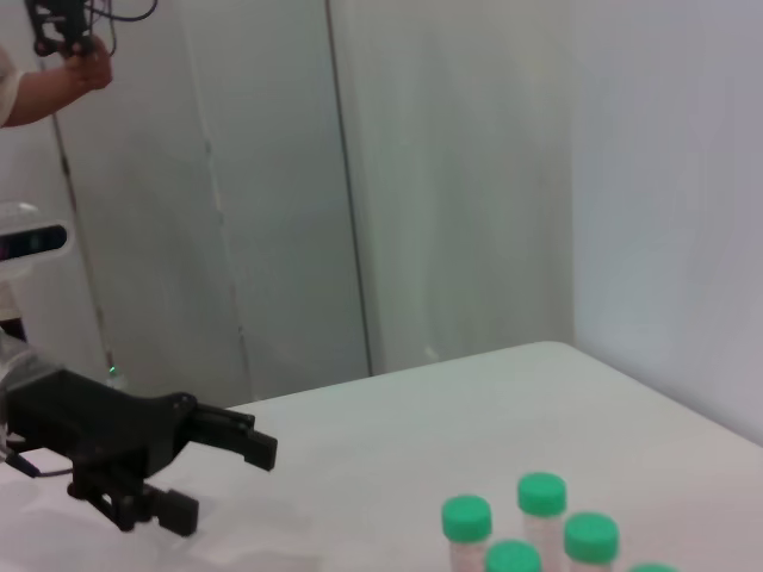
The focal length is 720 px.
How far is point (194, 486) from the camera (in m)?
0.596
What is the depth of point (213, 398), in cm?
185.2
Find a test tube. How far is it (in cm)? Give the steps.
Position in the image: (467, 521)
Opposite edges: (445, 533), (489, 533)
Apparent span = 489 - 445 = 44 px
Real span: about 1.8 cm
Depth = focal length * real span / apparent span = 720 * 1.8 / 44 = 29.5 cm
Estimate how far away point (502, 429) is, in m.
0.652
